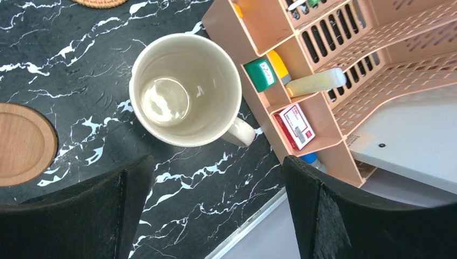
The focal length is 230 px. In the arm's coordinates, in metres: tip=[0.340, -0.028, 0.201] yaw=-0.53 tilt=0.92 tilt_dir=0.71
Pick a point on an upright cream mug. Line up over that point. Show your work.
Upright cream mug: pixel (186, 89)
Going straight down, the gripper lands at: (167, 141)
Error right in the image ≈ 0.022 m
Error up in the image ≈ 0.071 m
Image right, in the arm's axes = (cos(yaw), sin(yaw)) = (cos(-0.53), sin(-0.53)) = (0.863, -0.506)
Image up, in the arm's axes = (-sin(yaw), cos(yaw)) = (0.506, 0.863)
Move = error right × image right + error up × image up = 0.022 × (0.863, -0.506) + 0.071 × (0.506, 0.863) = (0.055, 0.050) m
Target = tip + move = (0.340, -0.028) + (0.055, 0.050) = (0.395, 0.022) m
Distance to move = √(0.055² + 0.050²) = 0.074 m
Lined up to begin with (within 0.02 m)? 0.074 ≥ 0.02, so no
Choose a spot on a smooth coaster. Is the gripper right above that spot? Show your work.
Smooth coaster: pixel (21, 143)
Going straight down, the gripper lands at: (167, 141)
Error right in the image ≈ -0.159 m
Error up in the image ≈ 0.003 m
Image right, in the arm's axes = (cos(yaw), sin(yaw)) = (cos(-0.53), sin(-0.53)) = (0.863, -0.506)
Image up, in the arm's axes = (-sin(yaw), cos(yaw)) = (0.506, 0.863)
Move = error right × image right + error up × image up = -0.159 × (0.863, -0.506) + 0.003 × (0.506, 0.863) = (-0.136, 0.083) m
Target = tip + move = (0.340, -0.028) + (-0.136, 0.083) = (0.204, 0.055) m
Distance to move = √((-0.136)² + 0.083²) = 0.159 m
Lined up (within 0.02 m)? 0.159 ≥ 0.02, so no
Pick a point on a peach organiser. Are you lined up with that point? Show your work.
Peach organiser: pixel (223, 24)
Going straight down, the gripper lands at: (167, 141)
Error right in the image ≈ 0.059 m
Error up in the image ≈ 0.147 m
Image right, in the arm's axes = (cos(yaw), sin(yaw)) = (cos(-0.53), sin(-0.53)) = (0.863, -0.506)
Image up, in the arm's axes = (-sin(yaw), cos(yaw)) = (0.506, 0.863)
Move = error right × image right + error up × image up = 0.059 × (0.863, -0.506) + 0.147 × (0.506, 0.863) = (0.125, 0.097) m
Target = tip + move = (0.340, -0.028) + (0.125, 0.097) = (0.465, 0.069) m
Distance to move = √(0.125² + 0.097²) = 0.158 m
Lined up (within 0.02 m)? 0.158 ≥ 0.02, so no
